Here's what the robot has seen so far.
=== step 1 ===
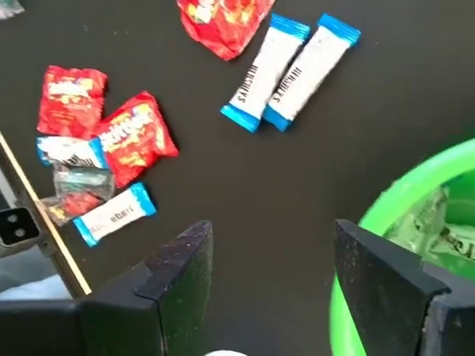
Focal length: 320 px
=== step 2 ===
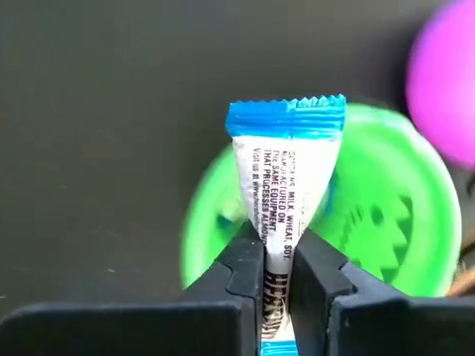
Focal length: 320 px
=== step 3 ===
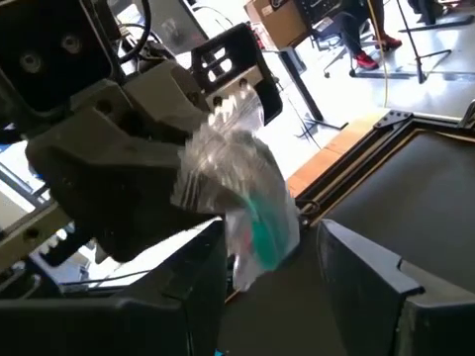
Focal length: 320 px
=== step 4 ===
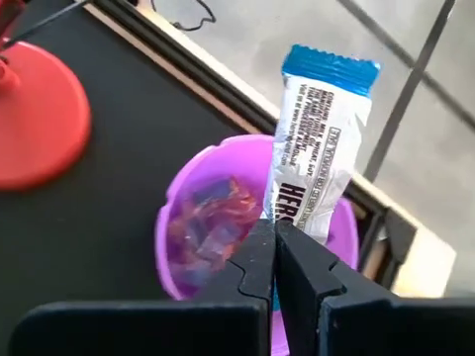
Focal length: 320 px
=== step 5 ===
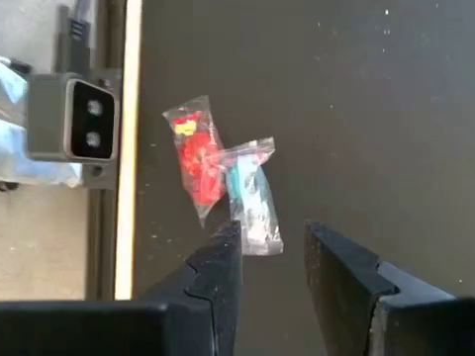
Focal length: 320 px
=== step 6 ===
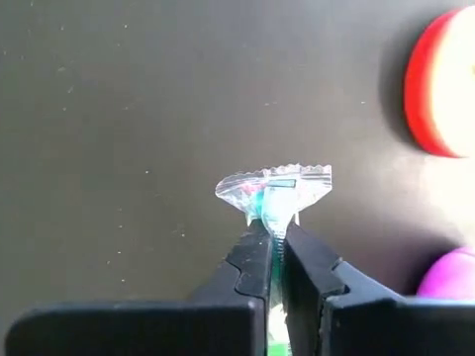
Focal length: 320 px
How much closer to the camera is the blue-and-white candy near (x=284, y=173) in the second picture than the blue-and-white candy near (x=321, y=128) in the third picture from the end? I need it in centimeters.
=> 2.8
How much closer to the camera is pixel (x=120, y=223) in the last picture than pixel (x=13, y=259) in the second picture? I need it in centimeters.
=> 5.5
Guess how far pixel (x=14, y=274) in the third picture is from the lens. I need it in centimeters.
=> 12.6
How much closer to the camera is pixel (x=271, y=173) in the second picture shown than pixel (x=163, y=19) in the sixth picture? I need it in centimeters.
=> 14.1
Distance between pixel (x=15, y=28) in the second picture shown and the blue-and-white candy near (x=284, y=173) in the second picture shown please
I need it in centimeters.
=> 27.8
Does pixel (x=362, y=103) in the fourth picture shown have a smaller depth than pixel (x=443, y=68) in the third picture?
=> yep
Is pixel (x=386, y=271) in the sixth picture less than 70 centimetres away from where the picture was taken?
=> yep
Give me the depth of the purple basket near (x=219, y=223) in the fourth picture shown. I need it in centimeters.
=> 35.6
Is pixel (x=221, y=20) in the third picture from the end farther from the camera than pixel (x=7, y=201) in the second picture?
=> yep
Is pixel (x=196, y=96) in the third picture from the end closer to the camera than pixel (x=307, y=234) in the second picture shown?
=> nope
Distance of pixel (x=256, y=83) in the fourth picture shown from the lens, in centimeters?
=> 141.4
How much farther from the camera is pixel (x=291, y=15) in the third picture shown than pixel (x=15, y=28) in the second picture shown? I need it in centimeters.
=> 191.3
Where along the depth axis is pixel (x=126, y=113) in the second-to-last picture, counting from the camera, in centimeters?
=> 21.7
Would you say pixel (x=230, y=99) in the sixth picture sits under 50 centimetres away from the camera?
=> yep
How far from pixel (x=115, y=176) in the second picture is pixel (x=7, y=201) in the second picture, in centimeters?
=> 9.4
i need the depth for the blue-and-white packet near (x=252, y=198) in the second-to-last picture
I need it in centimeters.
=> 20.0
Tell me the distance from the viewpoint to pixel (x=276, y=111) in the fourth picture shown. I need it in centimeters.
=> 42.4
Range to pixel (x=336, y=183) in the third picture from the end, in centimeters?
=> 11.2
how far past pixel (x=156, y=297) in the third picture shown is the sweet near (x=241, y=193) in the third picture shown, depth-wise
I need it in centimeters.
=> 2.6
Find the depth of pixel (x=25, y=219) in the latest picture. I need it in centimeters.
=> 21.7
